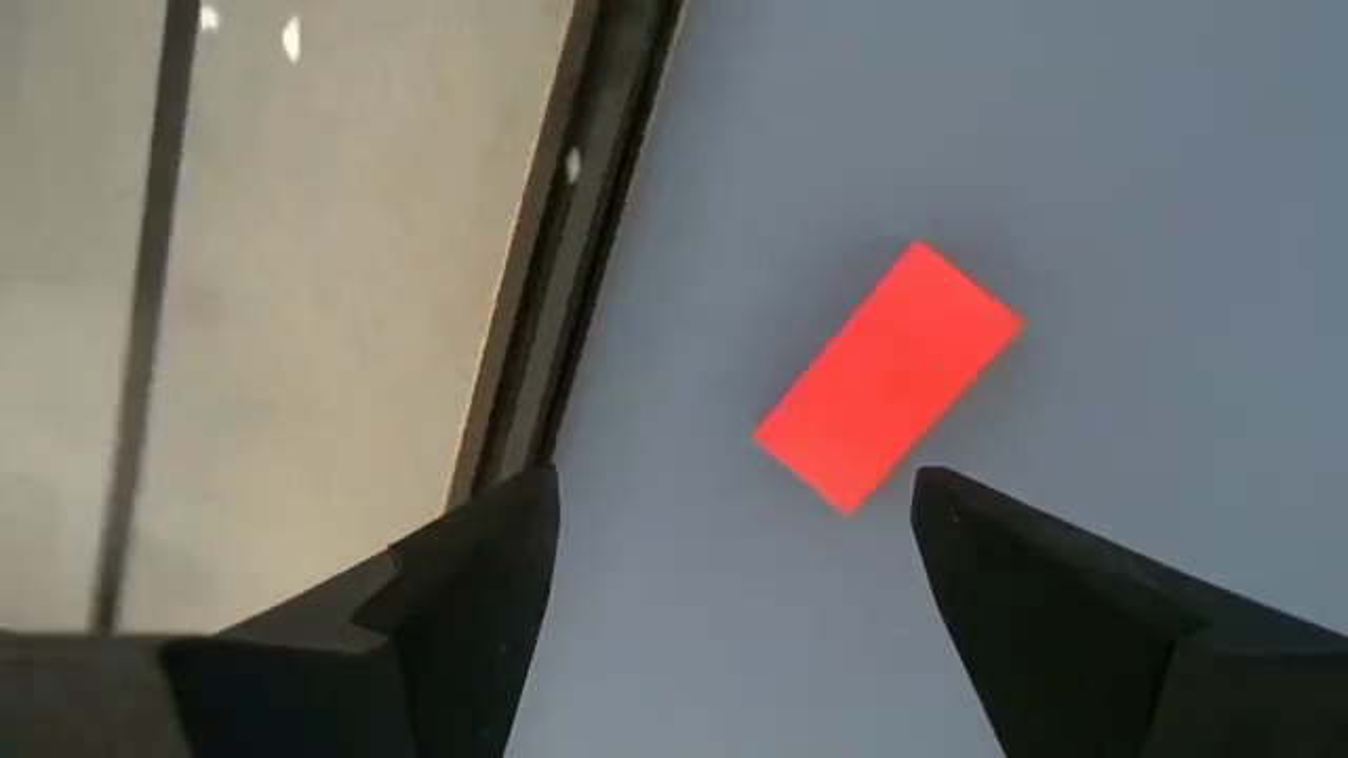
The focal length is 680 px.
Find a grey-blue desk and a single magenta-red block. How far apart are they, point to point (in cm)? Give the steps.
Grey-blue desk: pixel (1140, 171), depth ≈ 15.9 cm
Single magenta-red block: pixel (889, 377), depth ≈ 15.7 cm
Difference in the image plane ≈ 7.7 cm
Depth difference = 15.9 − 15.7 = 0.2 cm
Straight-line distance = √(difference in the image plane² + depth difference²) = √(7.7² + 0.2²) = 7.7 cm
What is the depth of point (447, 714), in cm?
6.7
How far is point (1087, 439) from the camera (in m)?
0.171
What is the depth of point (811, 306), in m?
0.182
